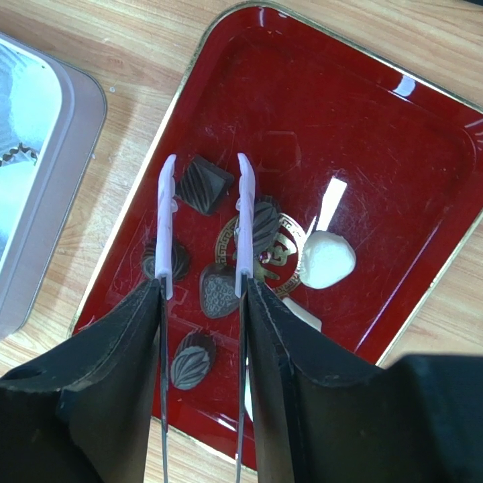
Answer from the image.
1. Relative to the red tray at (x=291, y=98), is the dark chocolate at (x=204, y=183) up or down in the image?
down
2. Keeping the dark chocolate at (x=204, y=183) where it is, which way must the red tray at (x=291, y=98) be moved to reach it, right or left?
left
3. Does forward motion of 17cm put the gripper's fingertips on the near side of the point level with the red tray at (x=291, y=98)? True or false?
False
